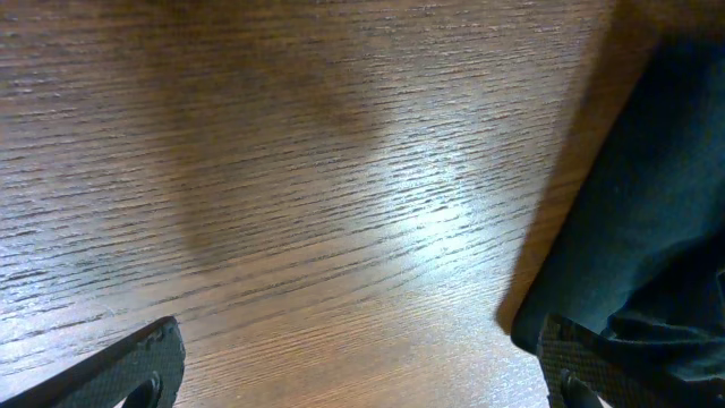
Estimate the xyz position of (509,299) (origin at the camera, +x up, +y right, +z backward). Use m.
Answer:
(-0.045, 0.069, -0.175)

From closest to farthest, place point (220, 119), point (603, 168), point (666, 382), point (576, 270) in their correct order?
point (666, 382) < point (220, 119) < point (603, 168) < point (576, 270)

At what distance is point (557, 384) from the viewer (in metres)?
0.087

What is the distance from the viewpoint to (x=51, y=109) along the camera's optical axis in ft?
0.234

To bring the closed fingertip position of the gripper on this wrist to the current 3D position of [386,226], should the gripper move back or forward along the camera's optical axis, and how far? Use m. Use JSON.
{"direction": "forward", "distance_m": 0.025}

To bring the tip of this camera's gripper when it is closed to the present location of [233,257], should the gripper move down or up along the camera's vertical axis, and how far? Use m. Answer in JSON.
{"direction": "up", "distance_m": 0.018}

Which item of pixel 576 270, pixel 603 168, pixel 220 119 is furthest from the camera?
pixel 576 270

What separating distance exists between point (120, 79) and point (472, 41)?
8.2 cm

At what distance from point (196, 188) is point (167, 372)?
4.5 centimetres

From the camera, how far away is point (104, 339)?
0.106 m

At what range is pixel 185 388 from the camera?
0.130 metres

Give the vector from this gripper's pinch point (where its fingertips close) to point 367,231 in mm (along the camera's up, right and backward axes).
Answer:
(25, 2, -24)

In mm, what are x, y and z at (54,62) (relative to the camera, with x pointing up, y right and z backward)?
(26, -58, -68)

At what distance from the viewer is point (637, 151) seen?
13.0 centimetres

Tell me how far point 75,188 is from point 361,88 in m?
0.069

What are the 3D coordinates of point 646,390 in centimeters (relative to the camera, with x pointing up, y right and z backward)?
(-3.1, 4.7, -6.1)

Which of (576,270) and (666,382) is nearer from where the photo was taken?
(666,382)

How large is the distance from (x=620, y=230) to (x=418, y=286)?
0.271ft

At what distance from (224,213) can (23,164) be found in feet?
0.136

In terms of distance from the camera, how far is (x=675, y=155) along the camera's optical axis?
12.4 centimetres

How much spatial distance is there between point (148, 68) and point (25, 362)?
92 mm

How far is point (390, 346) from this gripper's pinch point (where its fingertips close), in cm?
7.3

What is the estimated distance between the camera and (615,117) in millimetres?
130

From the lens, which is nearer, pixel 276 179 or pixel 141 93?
pixel 141 93

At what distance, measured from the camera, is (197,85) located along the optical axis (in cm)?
7.8

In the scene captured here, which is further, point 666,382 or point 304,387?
point 304,387

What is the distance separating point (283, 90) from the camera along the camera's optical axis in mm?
85
